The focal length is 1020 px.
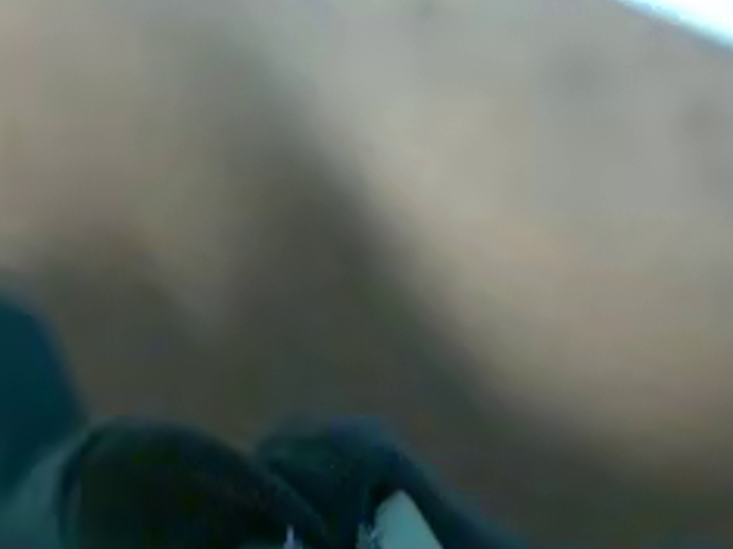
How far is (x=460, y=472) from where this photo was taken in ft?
1.807

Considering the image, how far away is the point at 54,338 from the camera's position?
509mm

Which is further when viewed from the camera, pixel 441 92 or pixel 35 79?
pixel 441 92

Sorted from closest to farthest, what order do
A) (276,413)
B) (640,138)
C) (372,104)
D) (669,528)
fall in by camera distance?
1. (276,413)
2. (669,528)
3. (372,104)
4. (640,138)

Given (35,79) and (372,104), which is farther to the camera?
(372,104)

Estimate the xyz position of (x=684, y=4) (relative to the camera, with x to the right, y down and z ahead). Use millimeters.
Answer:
(231, -197, 728)

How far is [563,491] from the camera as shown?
1.855ft

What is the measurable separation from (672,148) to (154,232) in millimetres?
355

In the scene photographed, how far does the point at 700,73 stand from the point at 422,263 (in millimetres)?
280

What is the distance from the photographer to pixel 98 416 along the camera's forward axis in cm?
50.3

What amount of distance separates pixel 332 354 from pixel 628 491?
18.2 cm

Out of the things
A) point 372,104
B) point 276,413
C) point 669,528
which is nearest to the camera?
point 276,413

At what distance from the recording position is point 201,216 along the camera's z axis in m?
0.561

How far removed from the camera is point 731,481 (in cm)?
60.0

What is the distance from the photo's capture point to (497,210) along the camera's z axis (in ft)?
2.043

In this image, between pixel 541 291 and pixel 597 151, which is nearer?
pixel 541 291

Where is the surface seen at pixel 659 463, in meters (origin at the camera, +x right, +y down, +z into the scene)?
(0.166, 0.106, 0.591)

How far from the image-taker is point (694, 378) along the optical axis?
61.9 centimetres

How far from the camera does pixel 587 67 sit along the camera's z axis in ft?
2.269

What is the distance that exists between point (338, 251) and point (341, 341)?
0.054 m

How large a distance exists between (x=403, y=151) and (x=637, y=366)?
0.189m

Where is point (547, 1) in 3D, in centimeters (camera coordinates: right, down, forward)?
(12.7, -19.3, 70.4)

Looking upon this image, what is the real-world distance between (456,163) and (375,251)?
0.279 feet
